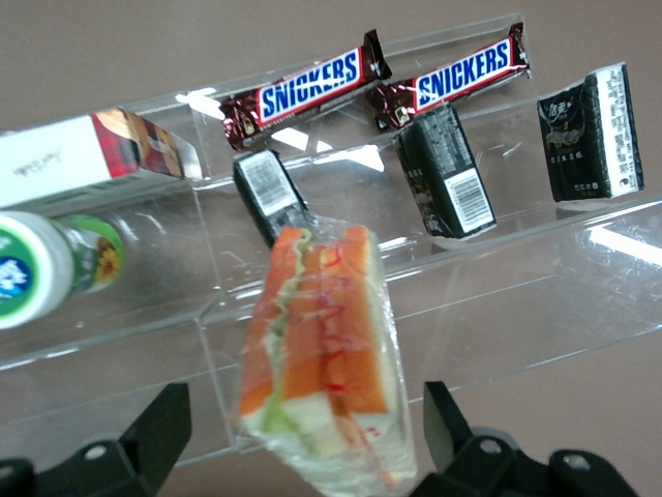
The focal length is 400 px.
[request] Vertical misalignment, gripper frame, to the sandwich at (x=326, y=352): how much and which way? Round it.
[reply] 3 cm up
